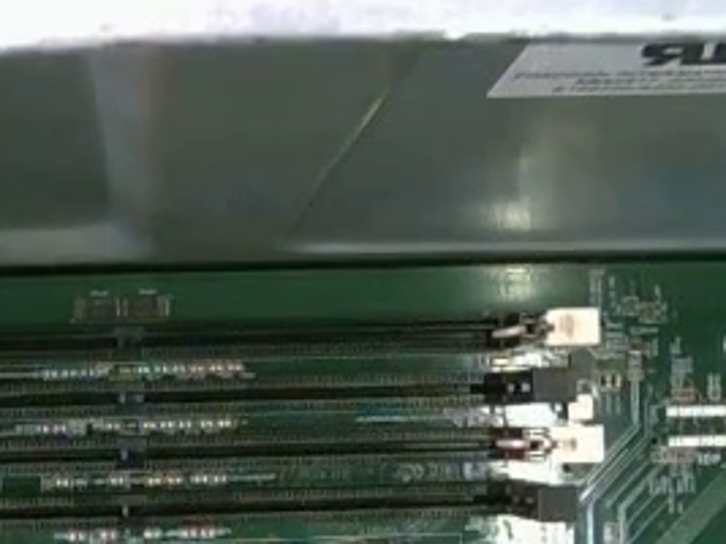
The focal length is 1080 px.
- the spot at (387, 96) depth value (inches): 4
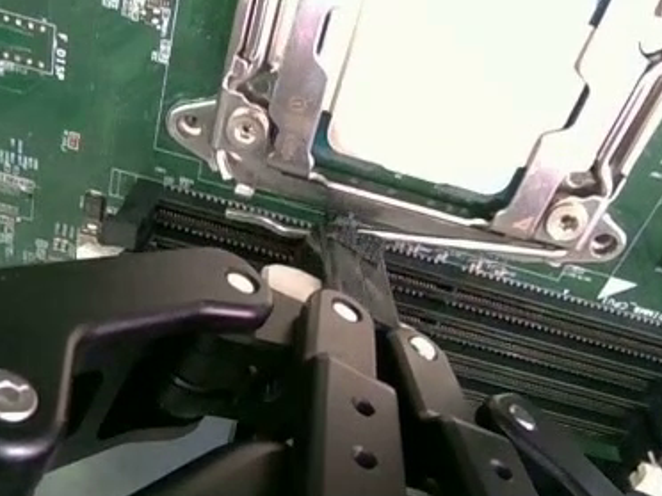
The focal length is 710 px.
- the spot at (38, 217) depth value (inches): 7
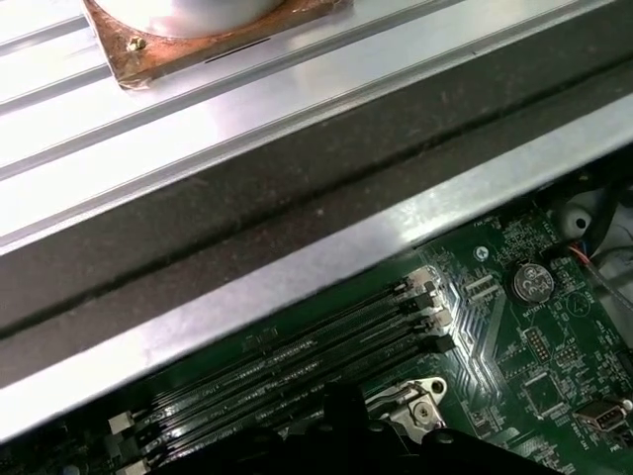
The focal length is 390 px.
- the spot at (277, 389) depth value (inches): 7
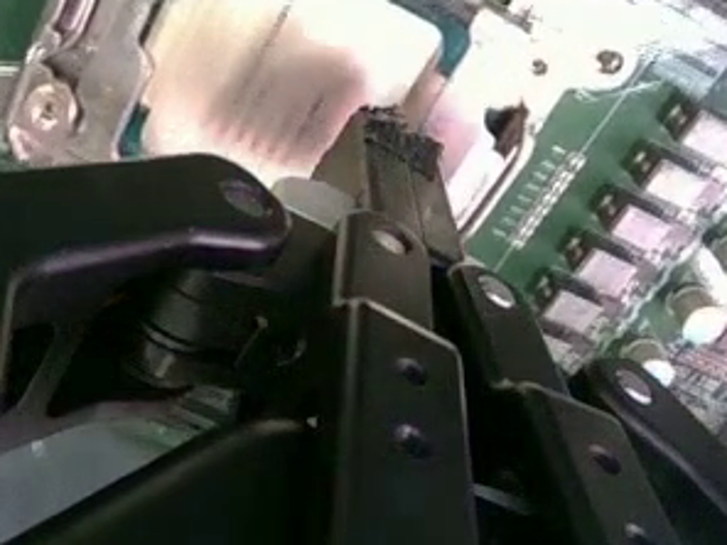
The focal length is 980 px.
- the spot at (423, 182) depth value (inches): 6
